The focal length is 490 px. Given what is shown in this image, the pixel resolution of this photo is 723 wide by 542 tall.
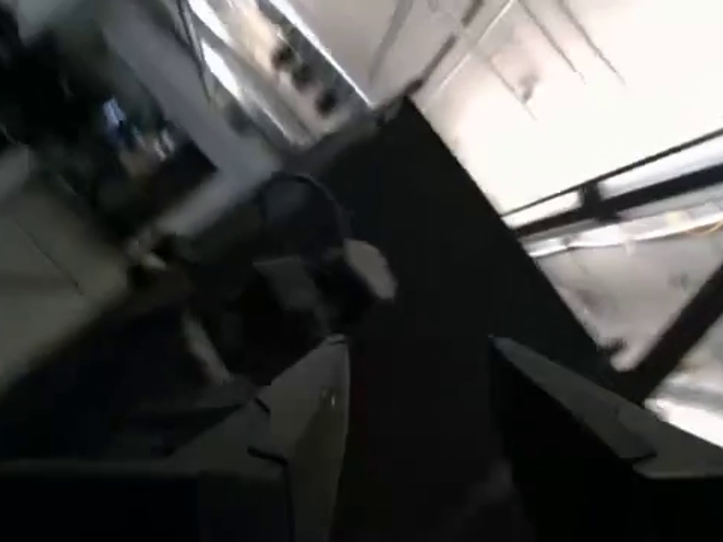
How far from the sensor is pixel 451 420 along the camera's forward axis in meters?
0.995

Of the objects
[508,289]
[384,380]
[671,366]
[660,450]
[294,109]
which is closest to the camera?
[660,450]

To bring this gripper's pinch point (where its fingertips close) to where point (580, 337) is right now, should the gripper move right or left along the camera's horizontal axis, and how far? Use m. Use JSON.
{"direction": "right", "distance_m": 0.545}

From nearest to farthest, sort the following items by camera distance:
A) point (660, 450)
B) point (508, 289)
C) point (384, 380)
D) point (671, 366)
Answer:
1. point (660, 450)
2. point (671, 366)
3. point (384, 380)
4. point (508, 289)

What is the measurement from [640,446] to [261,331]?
31.6 cm

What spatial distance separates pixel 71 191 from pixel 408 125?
134.09 inches

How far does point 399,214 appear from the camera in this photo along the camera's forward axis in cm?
102.8

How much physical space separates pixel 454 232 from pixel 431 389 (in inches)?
13.54

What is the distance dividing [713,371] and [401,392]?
2.637m

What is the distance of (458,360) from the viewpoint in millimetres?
1053

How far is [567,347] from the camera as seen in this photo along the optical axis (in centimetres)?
120.1

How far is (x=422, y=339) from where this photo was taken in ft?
3.384

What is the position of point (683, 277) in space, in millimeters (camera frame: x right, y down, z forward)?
(2002, 43, 2968)

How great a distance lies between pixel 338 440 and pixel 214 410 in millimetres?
238

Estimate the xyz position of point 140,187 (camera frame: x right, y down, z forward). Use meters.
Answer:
(-1.735, -0.657, 3.864)

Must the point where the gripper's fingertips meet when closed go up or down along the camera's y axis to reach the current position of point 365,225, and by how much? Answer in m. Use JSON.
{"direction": "up", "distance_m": 0.113}

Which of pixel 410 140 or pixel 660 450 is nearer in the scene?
pixel 660 450

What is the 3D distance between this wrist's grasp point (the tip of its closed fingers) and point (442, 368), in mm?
956

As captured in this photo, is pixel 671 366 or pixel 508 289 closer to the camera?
pixel 671 366

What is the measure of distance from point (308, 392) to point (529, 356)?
0.043 m

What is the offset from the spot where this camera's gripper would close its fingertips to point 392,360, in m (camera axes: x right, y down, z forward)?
(0.052, 0.164, 0.889)

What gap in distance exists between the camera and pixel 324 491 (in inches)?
3.11

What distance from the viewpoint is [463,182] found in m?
1.095

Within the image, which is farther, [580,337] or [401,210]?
[580,337]

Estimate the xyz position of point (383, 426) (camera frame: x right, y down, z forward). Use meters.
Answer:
(0.043, 0.306, 0.953)

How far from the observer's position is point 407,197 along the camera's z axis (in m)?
1.036

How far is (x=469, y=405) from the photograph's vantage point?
1.024m
